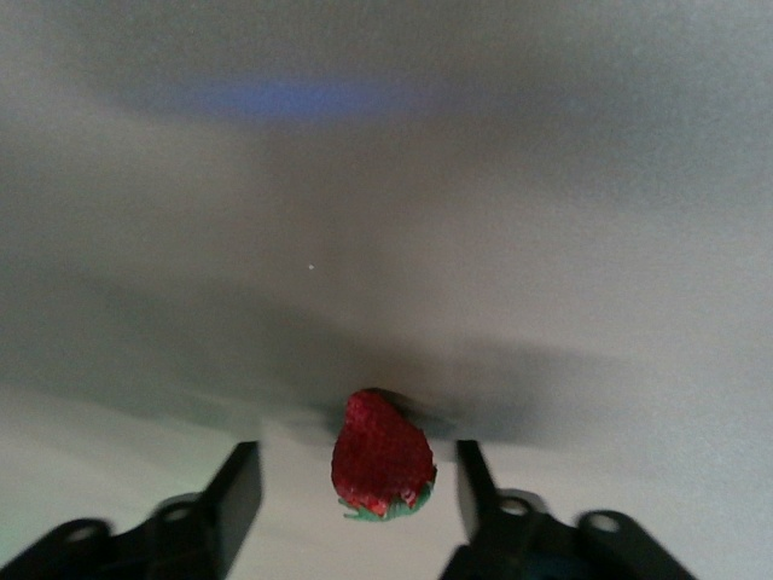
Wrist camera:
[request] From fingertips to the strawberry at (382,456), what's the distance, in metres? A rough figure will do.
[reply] 0.03 m
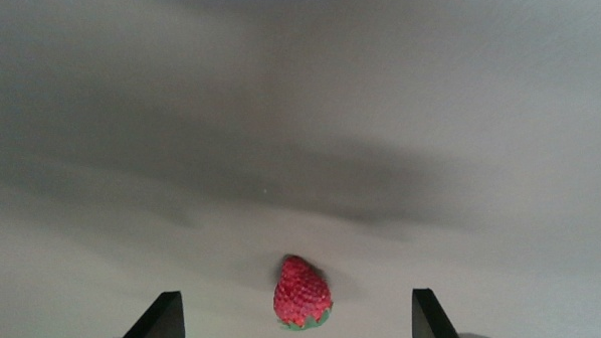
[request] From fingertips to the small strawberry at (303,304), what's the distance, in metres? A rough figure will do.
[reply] 0.04 m
